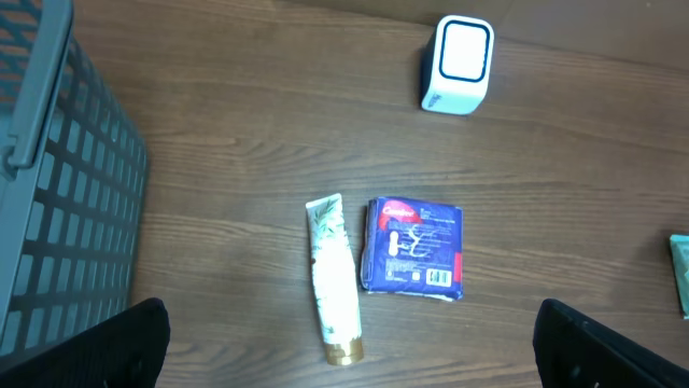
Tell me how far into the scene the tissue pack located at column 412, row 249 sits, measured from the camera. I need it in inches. around 17.8 inches
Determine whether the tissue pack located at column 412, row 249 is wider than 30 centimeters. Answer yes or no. no
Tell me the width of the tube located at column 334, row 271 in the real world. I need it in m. around 0.055 meters
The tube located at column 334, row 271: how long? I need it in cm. around 20.9 centimeters
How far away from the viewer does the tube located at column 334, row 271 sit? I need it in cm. around 44.0 centimeters
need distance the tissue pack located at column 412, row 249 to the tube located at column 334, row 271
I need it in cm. around 10.5 centimeters
